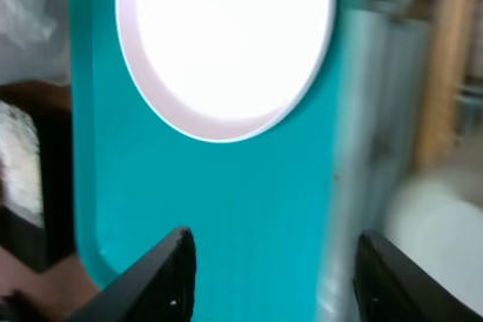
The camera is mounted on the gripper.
Prompt: When the teal tray @ [161, 181] is dragged toward the photo's centre, which side of it trails, left or right? Return JSON.
Response: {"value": "left"}

Prompt: Would the part of the teal tray @ [161, 181] be in the half of this photo touching the neighbouring image if the neighbour went on the right? Return JSON.
Response: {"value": "no"}

